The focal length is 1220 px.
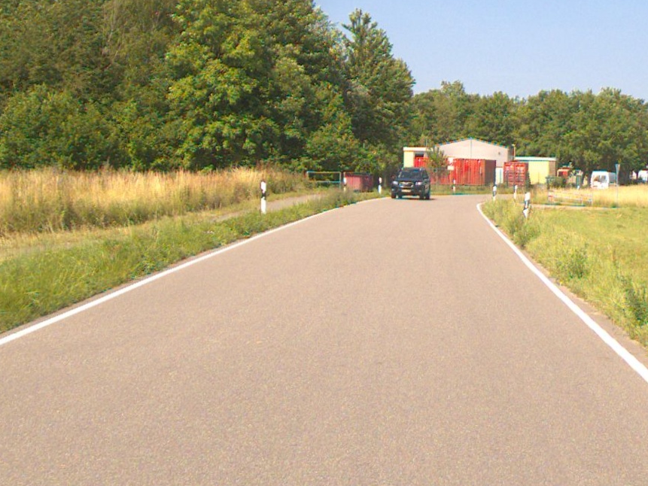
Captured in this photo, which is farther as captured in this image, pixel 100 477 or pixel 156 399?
pixel 156 399

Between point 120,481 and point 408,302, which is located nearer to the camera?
point 120,481

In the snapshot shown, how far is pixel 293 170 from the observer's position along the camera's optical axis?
77.1 metres

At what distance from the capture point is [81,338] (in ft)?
37.4

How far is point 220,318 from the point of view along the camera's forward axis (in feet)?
41.7

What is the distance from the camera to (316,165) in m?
76.8

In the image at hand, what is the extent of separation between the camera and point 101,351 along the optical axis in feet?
34.9

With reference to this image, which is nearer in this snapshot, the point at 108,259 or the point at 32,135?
the point at 108,259

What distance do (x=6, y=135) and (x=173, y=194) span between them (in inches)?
1297

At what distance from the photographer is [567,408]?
7957 millimetres

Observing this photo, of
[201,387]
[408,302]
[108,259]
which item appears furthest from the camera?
[108,259]

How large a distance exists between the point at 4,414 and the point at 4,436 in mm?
691

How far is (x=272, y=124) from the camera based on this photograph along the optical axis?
2996 inches

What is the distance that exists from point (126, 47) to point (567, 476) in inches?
2966

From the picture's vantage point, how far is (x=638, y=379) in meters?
9.09

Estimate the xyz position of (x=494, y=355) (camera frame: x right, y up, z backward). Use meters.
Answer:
(1.44, -0.91, -10.26)

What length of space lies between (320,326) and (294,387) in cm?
325

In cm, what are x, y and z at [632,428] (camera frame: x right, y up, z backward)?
(186, -107, -726)

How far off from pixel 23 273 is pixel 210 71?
61535mm

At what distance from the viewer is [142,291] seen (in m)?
15.7

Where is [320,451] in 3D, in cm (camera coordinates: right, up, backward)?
(-1, -108, -672)

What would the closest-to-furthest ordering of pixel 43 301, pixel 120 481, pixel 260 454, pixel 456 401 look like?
pixel 120 481, pixel 260 454, pixel 456 401, pixel 43 301

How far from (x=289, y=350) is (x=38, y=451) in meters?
3.83
